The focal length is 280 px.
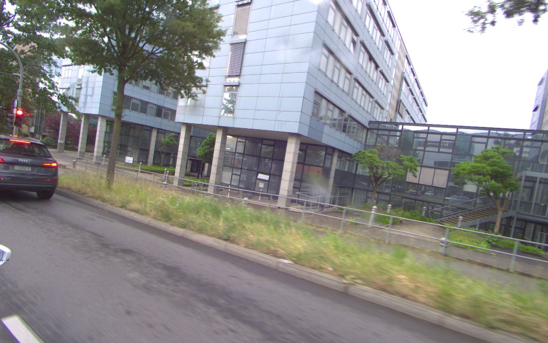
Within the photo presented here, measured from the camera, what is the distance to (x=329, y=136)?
24.0 metres

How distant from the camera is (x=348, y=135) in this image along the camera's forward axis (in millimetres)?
27428

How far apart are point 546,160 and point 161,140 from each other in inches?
1719

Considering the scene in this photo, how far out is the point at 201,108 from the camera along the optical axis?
25.4 metres

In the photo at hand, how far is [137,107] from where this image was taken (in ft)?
151

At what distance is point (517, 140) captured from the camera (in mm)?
25886

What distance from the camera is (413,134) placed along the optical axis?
2956 cm

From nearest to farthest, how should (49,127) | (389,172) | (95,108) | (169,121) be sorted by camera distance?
(389,172) < (95,108) < (169,121) < (49,127)

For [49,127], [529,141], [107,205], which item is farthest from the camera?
[49,127]

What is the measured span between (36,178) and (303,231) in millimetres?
7127

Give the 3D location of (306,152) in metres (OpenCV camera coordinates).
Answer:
(2.90, -2.43, 26.39)

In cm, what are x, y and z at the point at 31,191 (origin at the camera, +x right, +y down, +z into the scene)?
(-640, 31, 740)

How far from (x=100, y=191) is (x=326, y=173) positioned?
20.2 metres

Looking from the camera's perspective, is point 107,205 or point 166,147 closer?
point 107,205

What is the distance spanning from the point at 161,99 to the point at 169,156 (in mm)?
8699

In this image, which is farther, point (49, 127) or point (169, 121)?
point (49, 127)

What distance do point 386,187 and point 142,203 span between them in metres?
27.9

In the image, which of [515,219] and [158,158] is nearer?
[515,219]

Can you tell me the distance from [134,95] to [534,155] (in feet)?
159

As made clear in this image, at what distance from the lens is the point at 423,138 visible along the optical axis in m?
29.0

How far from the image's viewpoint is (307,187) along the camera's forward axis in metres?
32.0

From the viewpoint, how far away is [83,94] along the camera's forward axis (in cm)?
3895

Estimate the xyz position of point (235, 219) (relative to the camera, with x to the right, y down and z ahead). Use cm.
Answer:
(-90, 87, 626)
